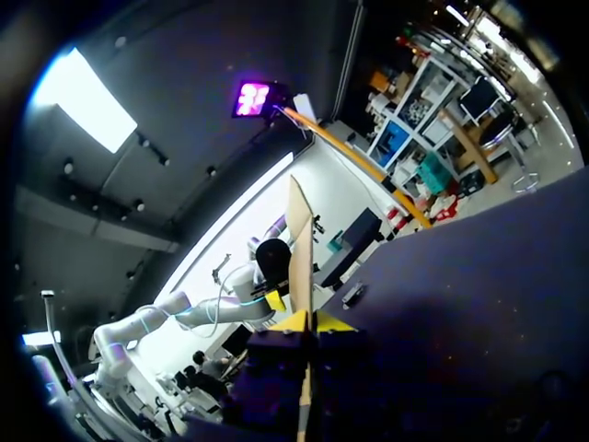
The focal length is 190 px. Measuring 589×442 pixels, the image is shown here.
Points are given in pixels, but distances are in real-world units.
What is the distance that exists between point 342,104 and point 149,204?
12.813ft

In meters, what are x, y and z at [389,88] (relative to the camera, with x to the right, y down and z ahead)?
(1.040, -1.884, 1.758)

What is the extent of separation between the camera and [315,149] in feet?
12.013

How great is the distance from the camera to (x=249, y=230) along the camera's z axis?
334.4 cm

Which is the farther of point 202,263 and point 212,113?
point 202,263

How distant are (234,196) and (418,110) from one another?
10.889 ft

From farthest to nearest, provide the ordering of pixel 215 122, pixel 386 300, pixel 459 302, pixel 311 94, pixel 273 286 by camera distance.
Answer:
pixel 311 94 → pixel 215 122 → pixel 386 300 → pixel 273 286 → pixel 459 302

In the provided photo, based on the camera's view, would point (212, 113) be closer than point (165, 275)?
Yes

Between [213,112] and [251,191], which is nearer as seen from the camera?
[213,112]

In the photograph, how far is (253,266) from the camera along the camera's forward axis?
0.511 m

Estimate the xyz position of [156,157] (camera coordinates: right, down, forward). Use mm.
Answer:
(-1997, -1038, 1801)

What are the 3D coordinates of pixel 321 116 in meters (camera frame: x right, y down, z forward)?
(0.268, -2.386, 3.297)

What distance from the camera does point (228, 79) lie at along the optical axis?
1.655 m

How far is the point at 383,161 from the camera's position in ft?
10.378

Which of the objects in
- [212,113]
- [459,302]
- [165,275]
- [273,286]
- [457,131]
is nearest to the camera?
[459,302]

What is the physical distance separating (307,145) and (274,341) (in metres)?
4.014

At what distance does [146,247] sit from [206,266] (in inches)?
47.76

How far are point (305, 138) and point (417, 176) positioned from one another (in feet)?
7.504

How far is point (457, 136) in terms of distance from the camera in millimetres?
1407

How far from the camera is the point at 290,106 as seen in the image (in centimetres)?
97.8

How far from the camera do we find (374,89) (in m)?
2.203

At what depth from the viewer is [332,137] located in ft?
2.964

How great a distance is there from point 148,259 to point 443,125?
544.6cm
